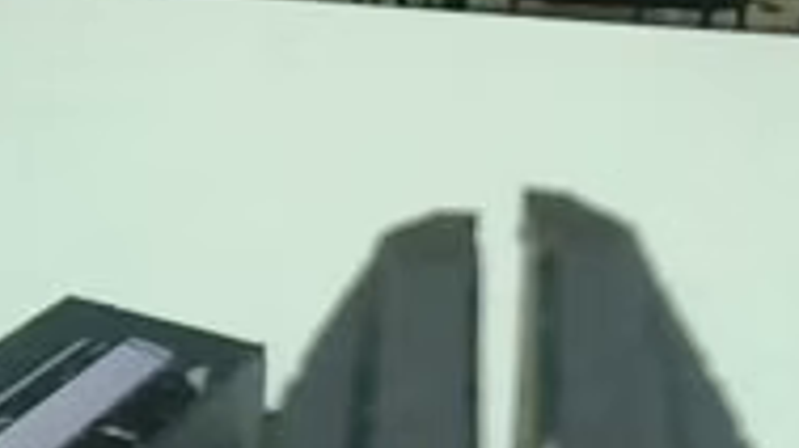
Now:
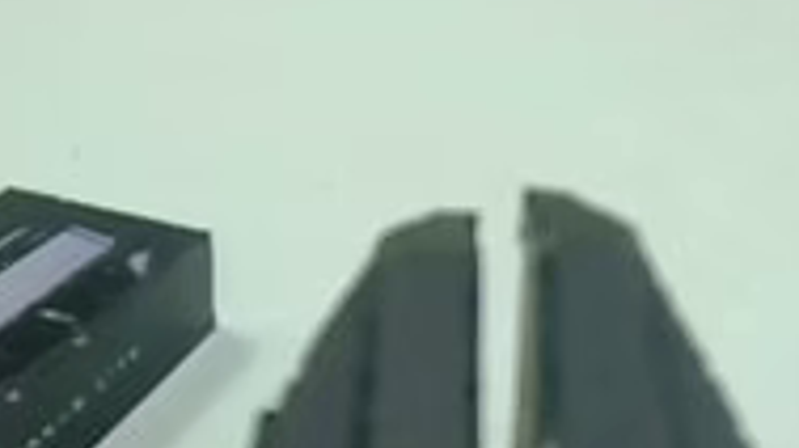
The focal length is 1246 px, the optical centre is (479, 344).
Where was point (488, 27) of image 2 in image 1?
[521, 124]
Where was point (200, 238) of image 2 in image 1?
[255, 352]
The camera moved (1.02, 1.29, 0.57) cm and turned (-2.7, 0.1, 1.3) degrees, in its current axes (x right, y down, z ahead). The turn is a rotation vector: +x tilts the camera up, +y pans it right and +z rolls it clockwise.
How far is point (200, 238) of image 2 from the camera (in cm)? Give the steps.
Same point in image 1: (255, 352)
Lens distortion: small
With the camera's turn undone = (255, 352) rotated by (2.7, -0.1, -1.3) degrees = (252, 298)
Shift in y = 298 - 238 = 60 px
Pixels from centre = 298 - 344 = -46 px
Depth = (focal length × move down - pixels from centre × move ahead) / shift = (1246 × 1.29 - (-46) × 0.57) / 60 = (1607.34 - (-26.22)) / 60 = 1633.56 / 60 = 27.2 cm
